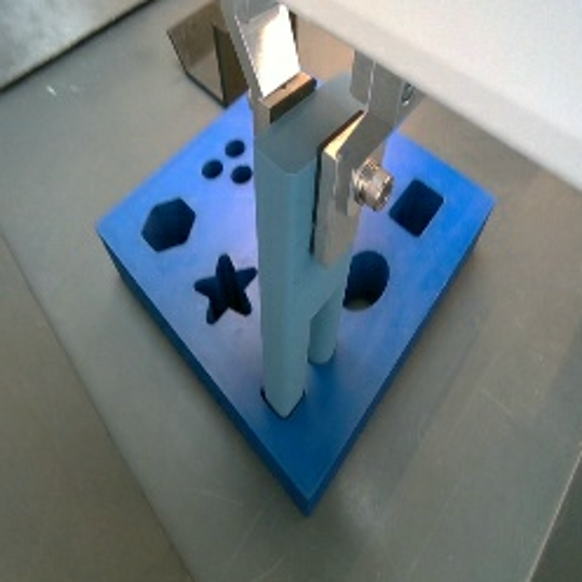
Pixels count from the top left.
Which is further off, the surface at x=416, y=188 or the surface at x=306, y=339?
surface at x=416, y=188
Estimate the true distance between the surface at x=416, y=188 and the surface at x=306, y=339. In cm, please. No need to be exact. Leave out the unit.
17
What's farther from the viewpoint: the surface at x=144, y=149 or the surface at x=88, y=456?
surface at x=144, y=149
Which object, the surface at x=484, y=442 or the surface at x=522, y=69, has more distance to the camera?
surface at x=484, y=442
depth from camera for the surface at x=343, y=219
In cm, please. No need to be exact. Leave out the unit.
14
